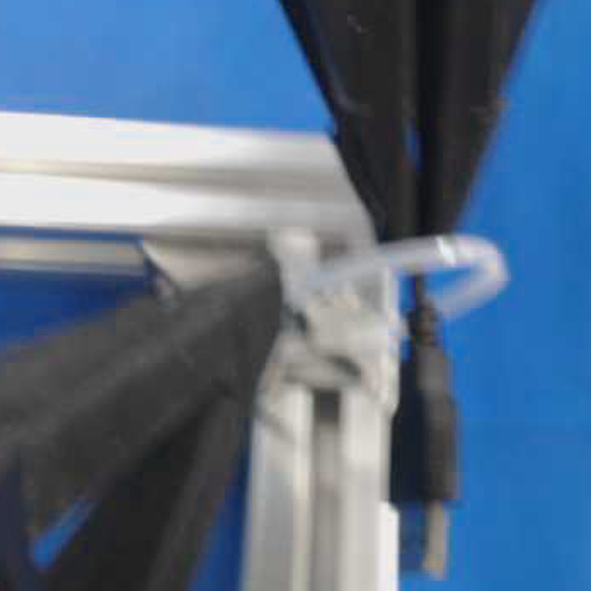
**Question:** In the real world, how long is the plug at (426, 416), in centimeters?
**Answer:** My estimate is 4.8 cm.

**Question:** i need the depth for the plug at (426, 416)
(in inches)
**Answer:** Approximately 7.5 in.

